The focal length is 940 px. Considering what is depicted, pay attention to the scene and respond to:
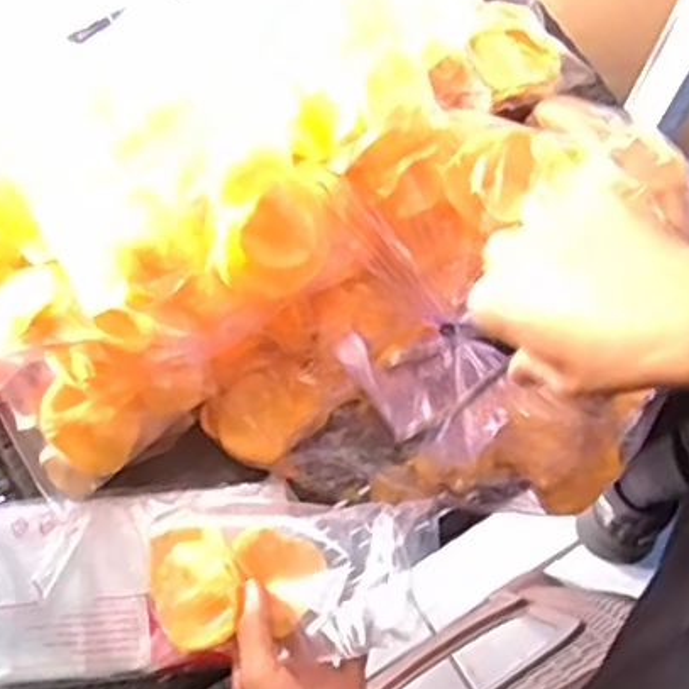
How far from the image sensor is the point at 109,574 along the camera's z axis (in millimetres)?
544

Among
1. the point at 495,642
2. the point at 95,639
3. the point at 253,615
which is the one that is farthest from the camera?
the point at 495,642

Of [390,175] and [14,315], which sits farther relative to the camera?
[390,175]

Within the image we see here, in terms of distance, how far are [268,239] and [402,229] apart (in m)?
0.088

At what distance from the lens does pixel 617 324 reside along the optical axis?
355 mm

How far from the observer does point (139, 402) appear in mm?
548

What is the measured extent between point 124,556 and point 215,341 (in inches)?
5.52

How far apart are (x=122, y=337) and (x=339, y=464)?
0.503ft

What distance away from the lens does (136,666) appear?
539 mm

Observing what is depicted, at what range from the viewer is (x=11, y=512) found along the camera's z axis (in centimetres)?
57.2

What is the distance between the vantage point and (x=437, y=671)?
38.46 inches

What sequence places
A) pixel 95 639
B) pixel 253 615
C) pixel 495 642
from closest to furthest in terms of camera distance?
pixel 253 615 → pixel 95 639 → pixel 495 642

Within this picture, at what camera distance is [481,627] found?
910 millimetres

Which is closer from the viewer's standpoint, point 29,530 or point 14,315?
point 14,315

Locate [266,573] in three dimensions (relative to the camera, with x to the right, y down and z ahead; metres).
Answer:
(-0.042, 0.123, 0.504)

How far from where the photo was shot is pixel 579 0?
1.041 m

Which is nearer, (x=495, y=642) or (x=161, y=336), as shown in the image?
(x=161, y=336)

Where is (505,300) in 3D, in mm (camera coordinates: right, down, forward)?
(66, -18, 387)

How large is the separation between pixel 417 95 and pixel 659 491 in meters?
0.513

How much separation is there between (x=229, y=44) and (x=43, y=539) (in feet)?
1.059

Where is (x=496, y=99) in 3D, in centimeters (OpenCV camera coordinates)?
(10.1, -16.3, 63.4)

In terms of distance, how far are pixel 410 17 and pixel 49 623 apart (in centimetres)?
40.5

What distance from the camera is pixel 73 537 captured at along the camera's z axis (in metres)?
0.551
